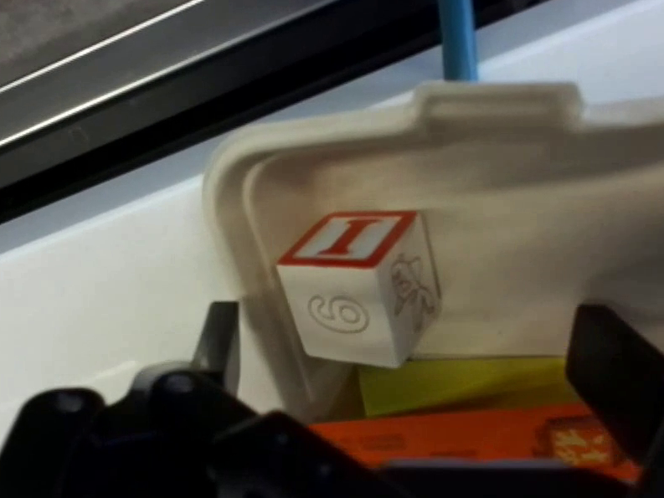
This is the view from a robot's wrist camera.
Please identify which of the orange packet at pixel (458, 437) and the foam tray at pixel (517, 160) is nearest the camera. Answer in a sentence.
Looking at the orange packet at pixel (458, 437) and the foam tray at pixel (517, 160), the camera sits closer to the foam tray.
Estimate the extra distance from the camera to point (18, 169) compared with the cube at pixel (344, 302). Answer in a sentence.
Relative to the camera, point (18, 169) is deeper than the cube at pixel (344, 302) by 0.081 m.
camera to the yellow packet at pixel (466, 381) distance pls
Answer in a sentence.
The depth of the yellow packet at pixel (466, 381) is 0.179 m.
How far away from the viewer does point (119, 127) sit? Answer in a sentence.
From the viewpoint of this photo, point (119, 127) is 0.223 m away.
